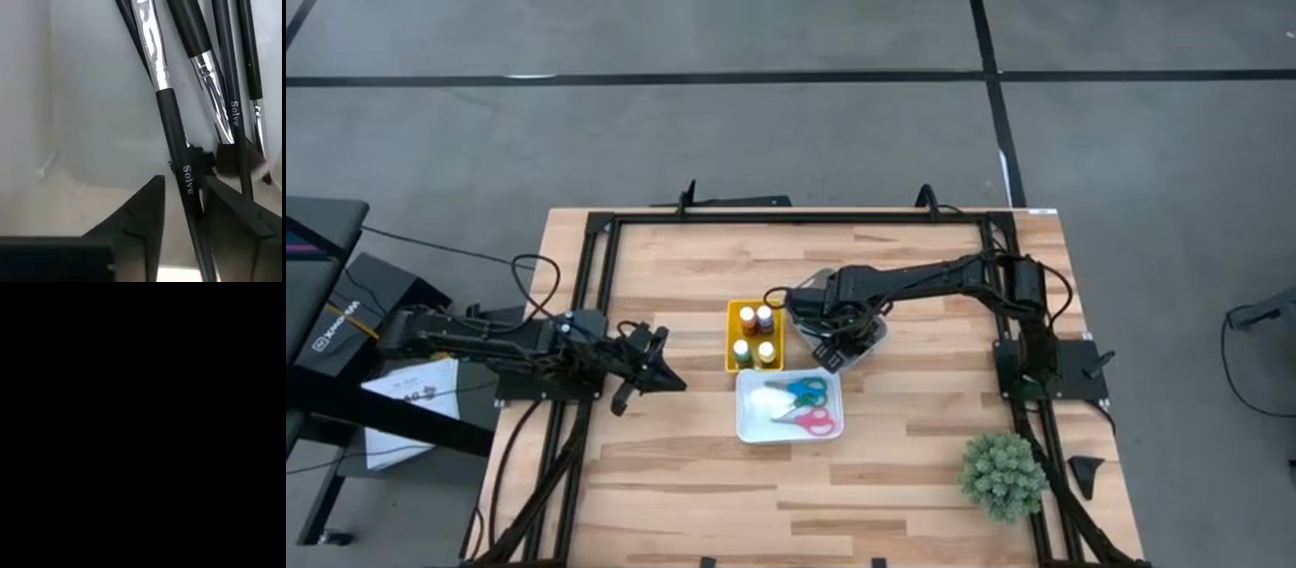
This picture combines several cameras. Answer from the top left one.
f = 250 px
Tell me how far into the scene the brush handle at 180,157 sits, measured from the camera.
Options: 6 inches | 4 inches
4 inches
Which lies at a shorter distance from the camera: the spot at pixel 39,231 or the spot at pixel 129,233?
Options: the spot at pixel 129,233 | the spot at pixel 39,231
the spot at pixel 129,233
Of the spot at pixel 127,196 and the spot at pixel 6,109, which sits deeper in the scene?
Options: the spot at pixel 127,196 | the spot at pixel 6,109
the spot at pixel 127,196
